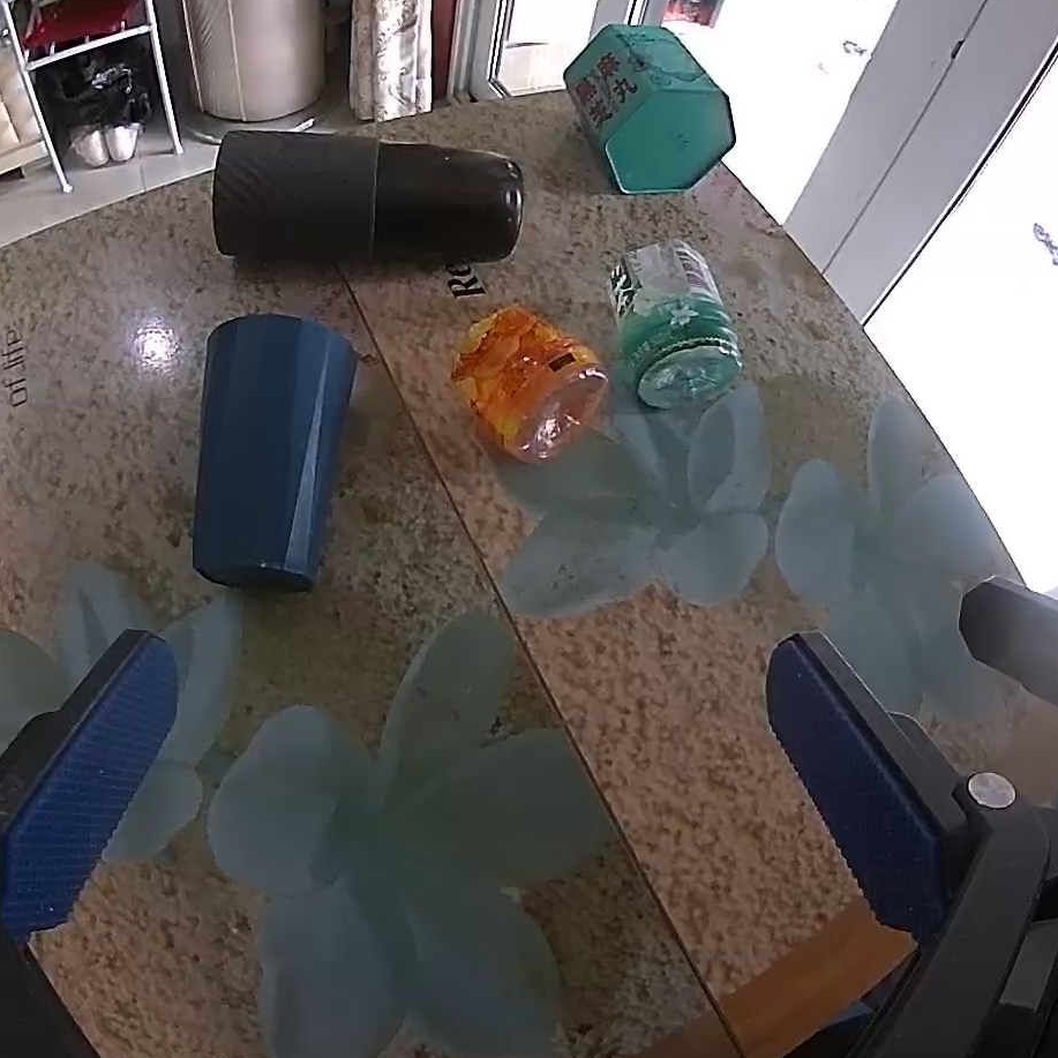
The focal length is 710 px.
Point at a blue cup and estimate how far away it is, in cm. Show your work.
Position in the image: (276, 374)
Edges: (201, 446), (337, 457)
Size in pixels = sqrt((337 - 201)**2 + (457 - 446)**2) = 136 px
True size ~ 6.3 cm
Distance = focal length * true size / size in pixels = 710 * 6.3 / 136 = 32.9 cm
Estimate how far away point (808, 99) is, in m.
1.948
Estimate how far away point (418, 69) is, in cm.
154.6
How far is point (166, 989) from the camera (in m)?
0.227
